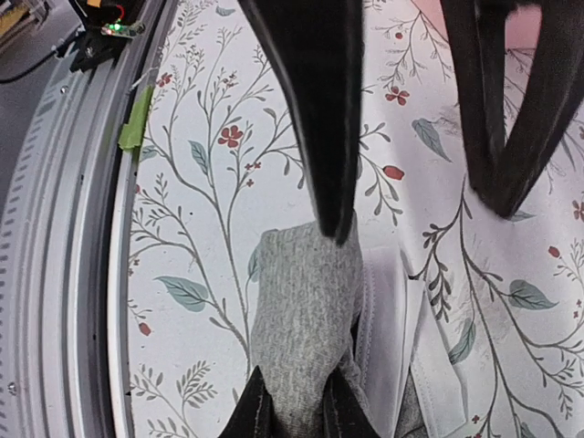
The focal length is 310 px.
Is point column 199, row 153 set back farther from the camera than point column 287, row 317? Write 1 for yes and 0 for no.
1
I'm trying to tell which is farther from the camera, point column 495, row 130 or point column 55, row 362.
point column 55, row 362
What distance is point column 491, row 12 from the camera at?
6.5 centimeters
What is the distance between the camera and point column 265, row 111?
18.3 centimeters
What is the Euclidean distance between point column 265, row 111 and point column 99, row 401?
21.6 centimeters
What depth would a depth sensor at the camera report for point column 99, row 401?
15.0 centimeters
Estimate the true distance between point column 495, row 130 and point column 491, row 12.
3.7 centimeters
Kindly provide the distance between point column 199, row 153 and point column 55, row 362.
17.0 centimeters
